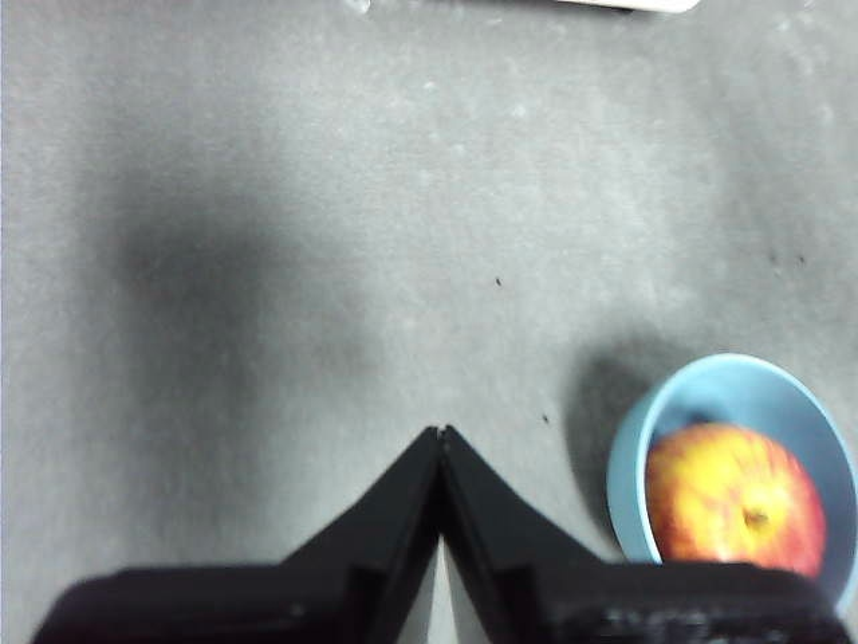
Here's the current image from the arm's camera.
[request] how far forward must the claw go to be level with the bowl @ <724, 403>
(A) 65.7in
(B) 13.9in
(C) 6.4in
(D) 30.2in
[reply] (C)
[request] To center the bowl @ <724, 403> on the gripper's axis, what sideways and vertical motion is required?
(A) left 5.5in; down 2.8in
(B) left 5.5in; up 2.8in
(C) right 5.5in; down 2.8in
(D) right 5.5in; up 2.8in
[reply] (C)
